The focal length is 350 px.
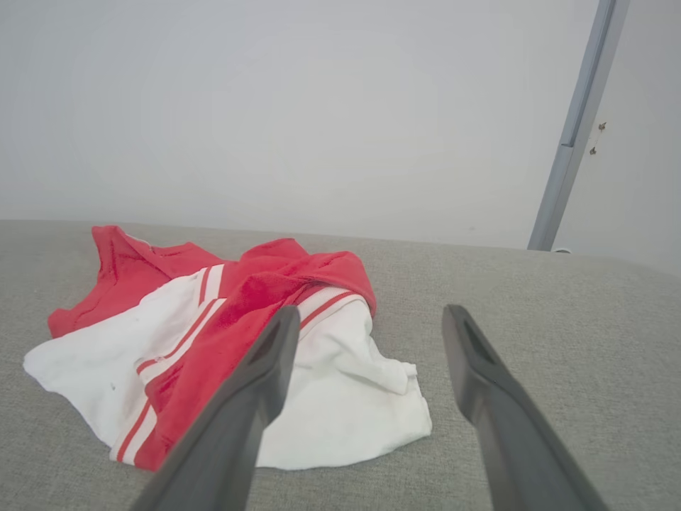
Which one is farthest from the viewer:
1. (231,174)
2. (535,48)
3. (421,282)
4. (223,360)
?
(231,174)

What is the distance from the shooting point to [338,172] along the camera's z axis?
0.570 m

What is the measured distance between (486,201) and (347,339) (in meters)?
0.440

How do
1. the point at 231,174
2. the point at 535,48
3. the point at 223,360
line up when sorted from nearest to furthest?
the point at 223,360, the point at 535,48, the point at 231,174

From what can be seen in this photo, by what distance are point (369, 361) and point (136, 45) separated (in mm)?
568

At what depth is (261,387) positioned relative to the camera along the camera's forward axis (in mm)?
81

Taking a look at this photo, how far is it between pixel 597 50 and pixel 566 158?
156 millimetres

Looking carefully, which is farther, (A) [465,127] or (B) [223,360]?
(A) [465,127]

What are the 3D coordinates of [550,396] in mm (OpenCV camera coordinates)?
(140, 94, 224)

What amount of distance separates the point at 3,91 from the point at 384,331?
726 mm

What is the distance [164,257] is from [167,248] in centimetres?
1.9

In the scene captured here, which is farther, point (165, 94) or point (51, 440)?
point (165, 94)

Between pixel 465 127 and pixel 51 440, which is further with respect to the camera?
pixel 465 127

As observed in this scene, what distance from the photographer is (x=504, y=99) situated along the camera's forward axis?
488 mm

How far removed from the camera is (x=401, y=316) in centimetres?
29.4

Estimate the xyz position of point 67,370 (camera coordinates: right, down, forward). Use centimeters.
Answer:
(-16.9, 7.1, 22.3)

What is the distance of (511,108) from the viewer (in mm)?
492

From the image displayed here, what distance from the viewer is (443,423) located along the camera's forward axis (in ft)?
0.694

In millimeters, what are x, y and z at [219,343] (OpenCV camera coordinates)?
(-71, 52, 209)

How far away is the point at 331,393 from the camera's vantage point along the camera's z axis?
227 mm

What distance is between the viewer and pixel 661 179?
1.787 feet

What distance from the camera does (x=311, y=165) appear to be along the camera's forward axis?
0.569 meters

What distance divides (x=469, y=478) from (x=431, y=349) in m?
0.091
